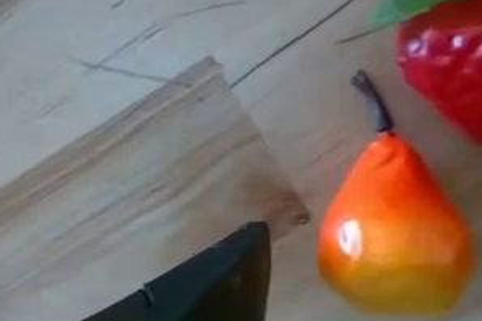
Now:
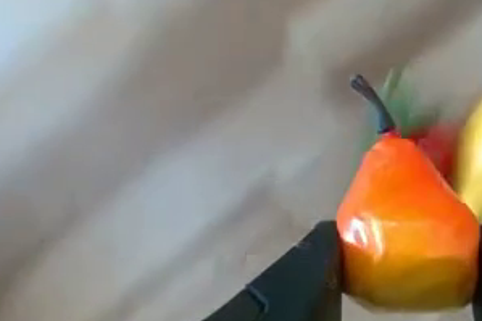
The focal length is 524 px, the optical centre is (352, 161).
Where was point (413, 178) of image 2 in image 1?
moved
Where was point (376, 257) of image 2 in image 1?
moved
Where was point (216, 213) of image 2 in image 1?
[108, 111]
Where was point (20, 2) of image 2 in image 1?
out of view
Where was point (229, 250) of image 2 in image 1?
[126, 180]
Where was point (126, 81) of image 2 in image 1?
out of view
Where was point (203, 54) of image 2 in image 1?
out of view
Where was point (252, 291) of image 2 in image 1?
on the gripper
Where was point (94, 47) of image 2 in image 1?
out of view
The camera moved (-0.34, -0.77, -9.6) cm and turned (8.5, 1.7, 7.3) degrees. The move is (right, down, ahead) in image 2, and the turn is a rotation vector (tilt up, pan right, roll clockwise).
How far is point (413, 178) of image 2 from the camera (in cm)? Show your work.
Match in image 1: it moved, so can't triangulate
Depth by eye ≈ 10.1 cm
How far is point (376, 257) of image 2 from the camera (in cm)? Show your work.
Match in image 1: it moved, so can't triangulate
Depth by eye ≈ 9.3 cm
